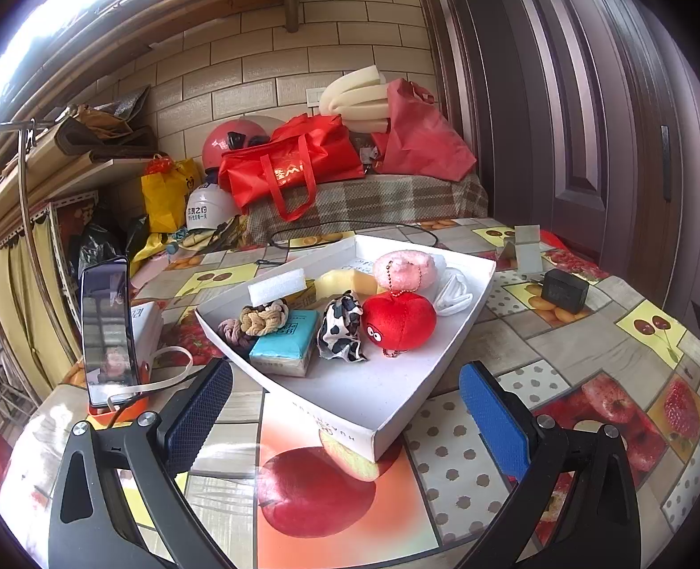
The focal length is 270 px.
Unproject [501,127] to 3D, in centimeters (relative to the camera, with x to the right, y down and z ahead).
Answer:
(48.7, -50.6, 67.8)

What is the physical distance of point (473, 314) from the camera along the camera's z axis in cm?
24.9

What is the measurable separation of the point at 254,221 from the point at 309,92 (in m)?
0.612

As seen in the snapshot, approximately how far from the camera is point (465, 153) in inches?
26.92

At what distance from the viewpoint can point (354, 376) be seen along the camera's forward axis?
0.753 ft

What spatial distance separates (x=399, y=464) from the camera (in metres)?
0.151

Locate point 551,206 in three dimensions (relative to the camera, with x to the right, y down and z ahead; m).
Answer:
(0.662, -0.259, 0.696)

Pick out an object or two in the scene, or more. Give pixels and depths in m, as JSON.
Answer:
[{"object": "white cloth", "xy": [453, 290], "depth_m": 0.286}, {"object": "cow-print scrunchie", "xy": [340, 331], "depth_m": 0.232}, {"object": "table", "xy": [571, 353], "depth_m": 0.212}]

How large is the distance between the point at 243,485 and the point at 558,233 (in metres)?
0.973

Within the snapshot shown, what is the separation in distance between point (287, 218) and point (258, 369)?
0.581m

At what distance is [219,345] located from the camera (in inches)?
9.46

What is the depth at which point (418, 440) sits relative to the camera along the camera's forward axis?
16.7 cm

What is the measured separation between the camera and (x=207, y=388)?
3.27 inches

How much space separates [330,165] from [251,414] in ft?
2.213

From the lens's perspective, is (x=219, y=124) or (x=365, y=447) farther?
(x=219, y=124)

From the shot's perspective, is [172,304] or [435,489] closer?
[435,489]

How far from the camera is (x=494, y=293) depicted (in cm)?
34.6

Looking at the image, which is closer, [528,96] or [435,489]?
[435,489]
